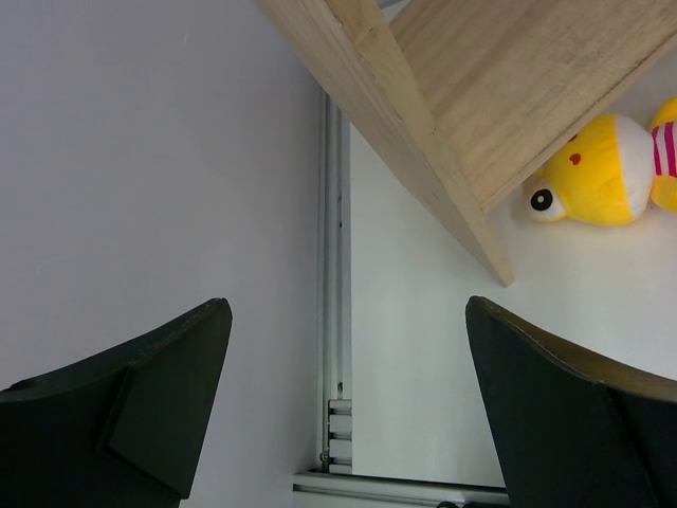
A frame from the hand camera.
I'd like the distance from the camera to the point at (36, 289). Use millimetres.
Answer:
Approximately 301 millimetres
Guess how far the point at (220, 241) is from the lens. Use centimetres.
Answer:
Approximately 47.4 centimetres
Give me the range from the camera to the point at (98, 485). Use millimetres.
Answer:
Approximately 75 millimetres
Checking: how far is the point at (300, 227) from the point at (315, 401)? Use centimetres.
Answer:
Approximately 25.2 centimetres
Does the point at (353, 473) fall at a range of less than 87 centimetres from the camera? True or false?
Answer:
True
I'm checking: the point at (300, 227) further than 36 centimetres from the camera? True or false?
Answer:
True
